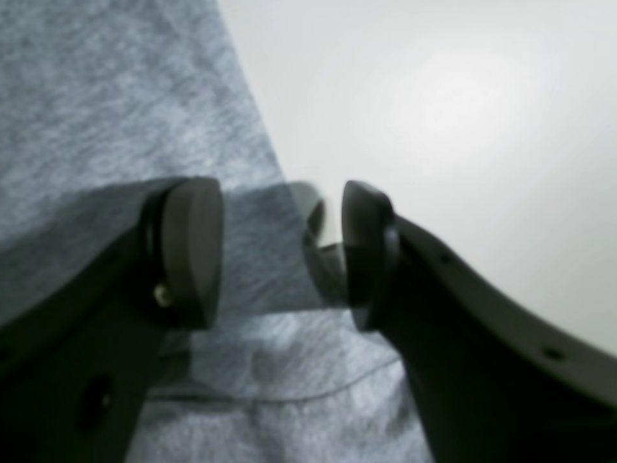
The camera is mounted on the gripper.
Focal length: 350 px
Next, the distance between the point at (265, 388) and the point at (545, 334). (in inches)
3.9 in
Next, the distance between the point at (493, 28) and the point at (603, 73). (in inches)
1.9 in
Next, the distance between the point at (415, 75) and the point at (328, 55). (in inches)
1.2 in
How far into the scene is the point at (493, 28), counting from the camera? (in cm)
11.7 cm
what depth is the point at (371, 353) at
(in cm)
13.8 cm
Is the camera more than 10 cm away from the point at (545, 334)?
No
